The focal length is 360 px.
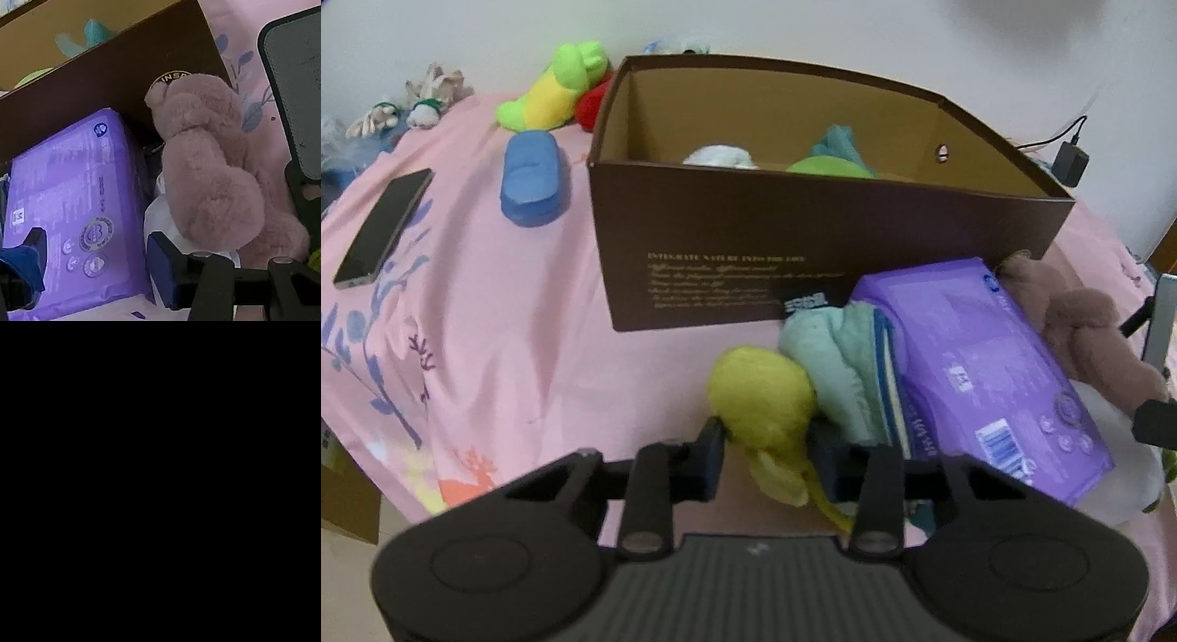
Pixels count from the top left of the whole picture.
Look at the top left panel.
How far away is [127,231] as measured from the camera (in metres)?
0.197

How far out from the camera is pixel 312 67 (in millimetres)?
169

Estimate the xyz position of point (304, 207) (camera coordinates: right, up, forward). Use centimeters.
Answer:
(9.5, -3.1, 22.9)

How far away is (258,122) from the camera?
0.297 meters

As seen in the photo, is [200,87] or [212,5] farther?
[212,5]

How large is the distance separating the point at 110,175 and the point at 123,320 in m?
0.090

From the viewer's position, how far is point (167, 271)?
0.099 metres

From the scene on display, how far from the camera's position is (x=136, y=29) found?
24.0cm

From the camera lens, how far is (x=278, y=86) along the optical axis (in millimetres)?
175

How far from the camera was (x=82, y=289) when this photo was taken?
0.181 metres

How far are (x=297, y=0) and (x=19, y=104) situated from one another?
13.10 inches

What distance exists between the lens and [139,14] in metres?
0.439

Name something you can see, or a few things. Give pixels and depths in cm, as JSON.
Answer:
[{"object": "purple pack", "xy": [81, 211], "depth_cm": 22.0}]

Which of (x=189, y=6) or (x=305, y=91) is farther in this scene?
(x=189, y=6)

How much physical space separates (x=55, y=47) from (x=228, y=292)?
447 millimetres

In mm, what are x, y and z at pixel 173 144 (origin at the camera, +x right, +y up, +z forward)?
(7, 8, 194)

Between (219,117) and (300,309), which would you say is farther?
(219,117)

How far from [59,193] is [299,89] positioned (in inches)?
6.45
